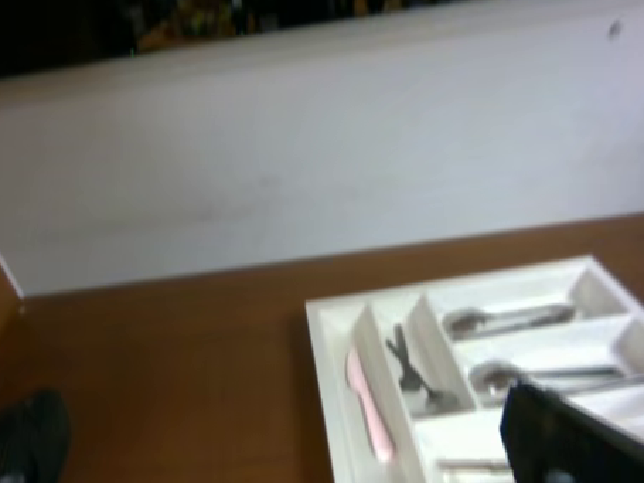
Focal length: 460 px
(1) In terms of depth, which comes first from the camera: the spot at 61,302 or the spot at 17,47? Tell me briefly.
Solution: The spot at 17,47 is closer to the camera.
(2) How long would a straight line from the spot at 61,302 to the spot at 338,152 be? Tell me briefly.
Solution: approx 57.5 centimeters
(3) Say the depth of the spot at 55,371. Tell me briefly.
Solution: Somewhere near 68.0 centimeters.
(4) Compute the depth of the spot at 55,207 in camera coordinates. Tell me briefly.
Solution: Depth: 74.3 centimeters.
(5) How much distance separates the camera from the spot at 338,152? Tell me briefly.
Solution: Maybe 74.4 centimeters.
